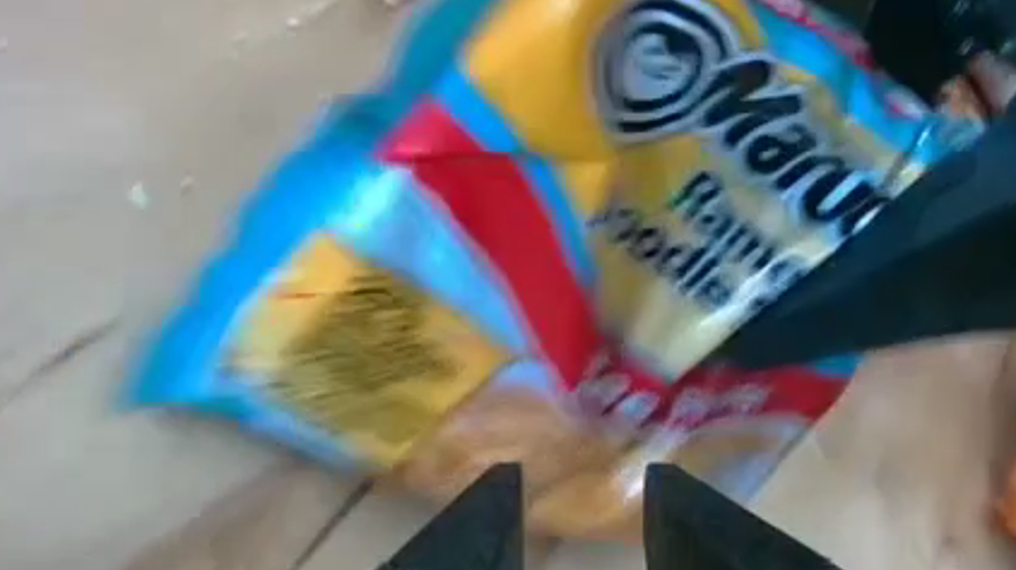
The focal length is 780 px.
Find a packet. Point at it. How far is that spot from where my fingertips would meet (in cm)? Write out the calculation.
Where the fingertips would meet: pixel (587, 497), depth ≈ 11.0 cm
Packet: pixel (634, 135), depth ≈ 11.6 cm
Forward = object depth - fingertip depth = 11.6 - 11.0 = 0.6 cm
Right of the fingertips ≈ 0.8 cm
Down from the fingertips ≈ -5.3 cm
Distance = sqrt(forward^2 + right^2 + down^2) = sqrt(0.6^2 + 0.8^2 + (-5.3)^2) = 5.4 cm
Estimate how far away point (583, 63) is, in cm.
10.9
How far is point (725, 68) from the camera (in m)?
0.111
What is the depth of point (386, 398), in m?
0.130
